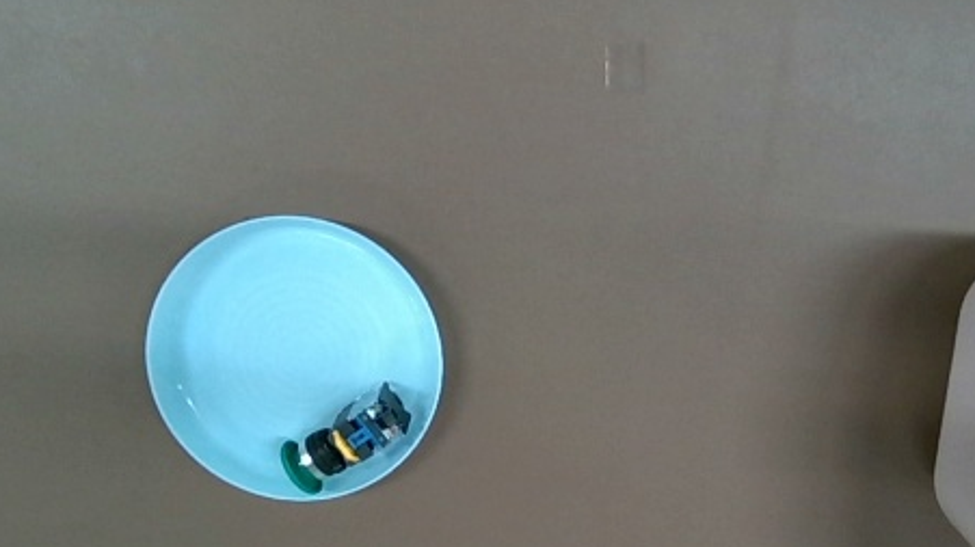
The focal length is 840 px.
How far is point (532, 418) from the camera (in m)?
0.55
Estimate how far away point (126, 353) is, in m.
0.54
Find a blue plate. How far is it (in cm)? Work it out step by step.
Location: (288, 316)
Endpoints: (189, 254), (398, 463)
Size in pixels = √((398 - 189)² + (463 - 254)²) = 296 px
True size ≈ 18.5 cm
Distance = focal length · true size / size in pixels = 840 · 18.5 / 296 = 52.5 cm
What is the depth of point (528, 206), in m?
0.52
